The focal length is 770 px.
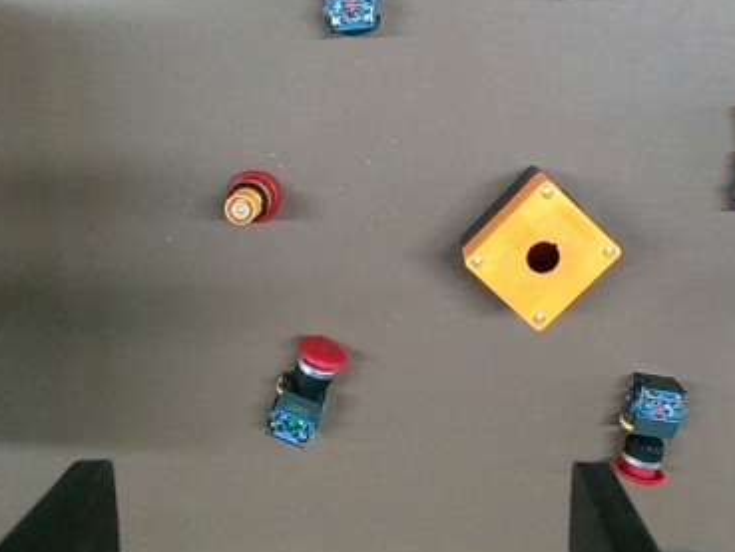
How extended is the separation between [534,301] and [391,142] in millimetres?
150

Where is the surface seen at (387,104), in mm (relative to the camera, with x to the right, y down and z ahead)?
(14, -120, 535)

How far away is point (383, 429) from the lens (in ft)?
2.011

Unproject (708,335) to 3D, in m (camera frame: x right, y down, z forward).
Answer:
(0.258, 0.045, 0.573)

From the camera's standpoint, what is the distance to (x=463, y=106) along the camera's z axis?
532 mm

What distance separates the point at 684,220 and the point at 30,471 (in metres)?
0.545

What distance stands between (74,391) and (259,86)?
0.281 meters

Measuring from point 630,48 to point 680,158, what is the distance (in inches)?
3.40

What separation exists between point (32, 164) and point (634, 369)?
0.472 m

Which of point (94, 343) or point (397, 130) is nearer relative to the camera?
point (397, 130)

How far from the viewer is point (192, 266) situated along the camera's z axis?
581 millimetres

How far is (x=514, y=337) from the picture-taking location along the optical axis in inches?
22.96

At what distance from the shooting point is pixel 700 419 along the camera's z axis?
59.4 cm

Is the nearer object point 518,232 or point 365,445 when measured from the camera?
point 518,232

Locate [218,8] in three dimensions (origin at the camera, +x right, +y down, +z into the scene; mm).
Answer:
(-102, -183, 523)

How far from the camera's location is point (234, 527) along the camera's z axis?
2.127 feet

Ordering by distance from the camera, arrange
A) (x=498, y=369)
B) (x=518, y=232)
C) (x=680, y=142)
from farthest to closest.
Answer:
(x=498, y=369) > (x=680, y=142) > (x=518, y=232)

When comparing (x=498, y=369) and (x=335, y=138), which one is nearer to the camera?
(x=335, y=138)

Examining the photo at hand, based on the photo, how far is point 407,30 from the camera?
51.9 centimetres

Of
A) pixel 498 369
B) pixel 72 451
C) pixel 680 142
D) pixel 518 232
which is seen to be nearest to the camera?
pixel 518 232

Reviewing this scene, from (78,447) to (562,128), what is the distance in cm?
44.9

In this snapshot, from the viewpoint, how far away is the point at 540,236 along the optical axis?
494 mm

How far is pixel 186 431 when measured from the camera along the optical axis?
0.624 meters
